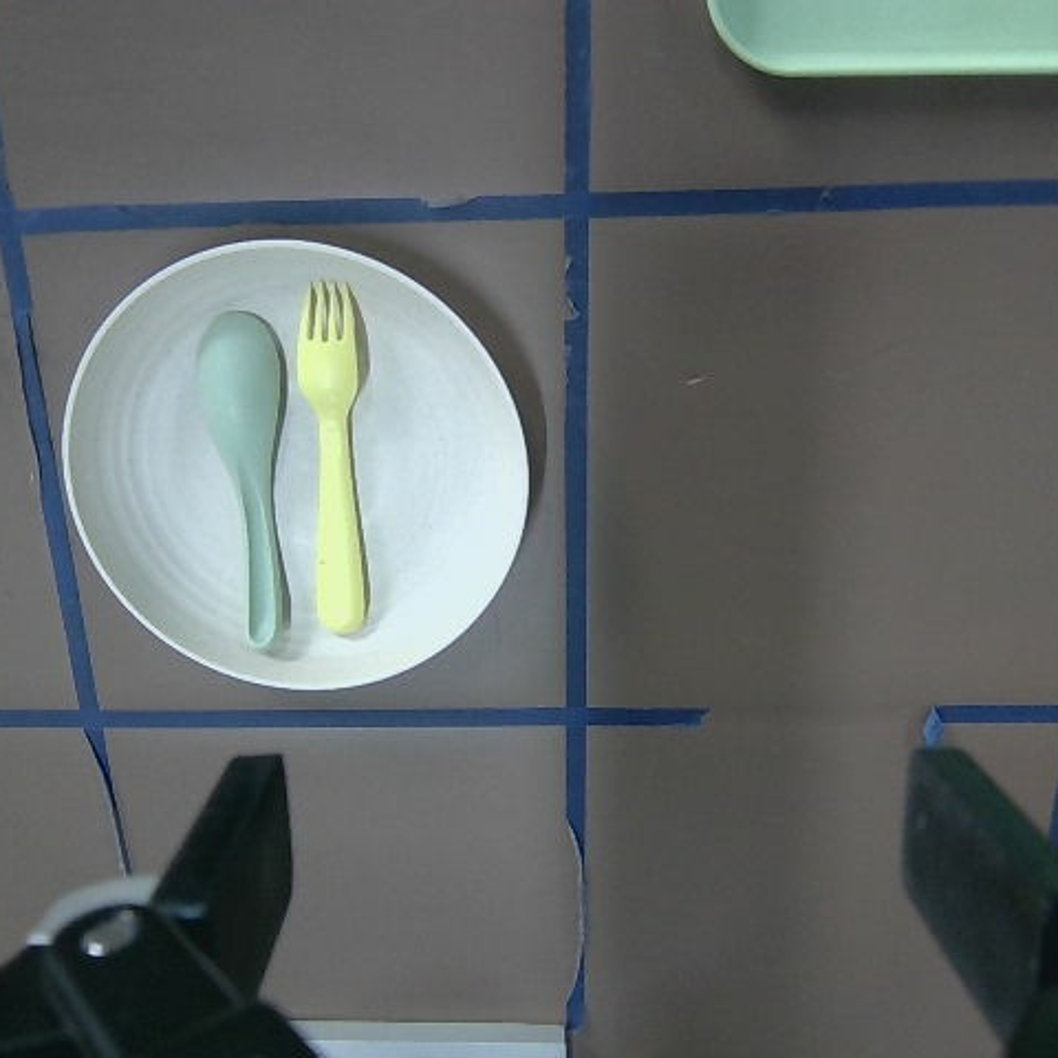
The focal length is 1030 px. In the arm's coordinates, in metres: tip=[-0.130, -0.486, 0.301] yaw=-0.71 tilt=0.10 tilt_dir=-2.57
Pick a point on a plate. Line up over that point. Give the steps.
Plate: pixel (441, 450)
Spot straight below the gripper: (582, 405)
Gap right in the picture ≈ -0.062 m
Gap up in the picture ≈ -0.020 m
Picture right, in the arm's axes = (cos(yaw), sin(yaw)) = (cos(-0.71), sin(-0.71)) = (0.758, -0.652)
Picture up, in the arm's axes = (-sin(yaw), cos(yaw)) = (0.652, 0.758)
Move = gap right × picture right + gap up × picture up = -0.062 × (0.758, -0.652) + (-0.020) × (0.652, 0.758) = (-0.060, 0.025) m
Goal = tip + move = (-0.130, -0.486) + (-0.060, 0.025) = (-0.190, -0.461) m
Length of the move = √((-0.060)² + 0.025²) = 0.065 m
Already lined up (within 0.02 m)? 0.065 ≥ 0.02, so no
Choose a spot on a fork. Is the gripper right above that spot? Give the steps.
Fork: pixel (329, 358)
Spot straight below the gripper: (582, 405)
Gap right in the picture ≈ -0.105 m
Gap up in the picture ≈ 0.024 m
Picture right, in the arm's axes = (cos(yaw), sin(yaw)) = (cos(-0.71), sin(-0.71)) = (0.758, -0.652)
Picture up, in the arm's axes = (-sin(yaw), cos(yaw)) = (0.652, 0.758)
Move = gap right × picture right + gap up × picture up = -0.105 × (0.758, -0.652) + 0.024 × (0.652, 0.758) = (-0.064, 0.087) m
Goal = tip + move = (-0.130, -0.486) + (-0.064, 0.087) = (-0.194, -0.399) m
Length of the move = √((-0.064)² + 0.087²) = 0.108 m
Lined up (within 0.02 m)? 0.108 ≥ 0.02, so no
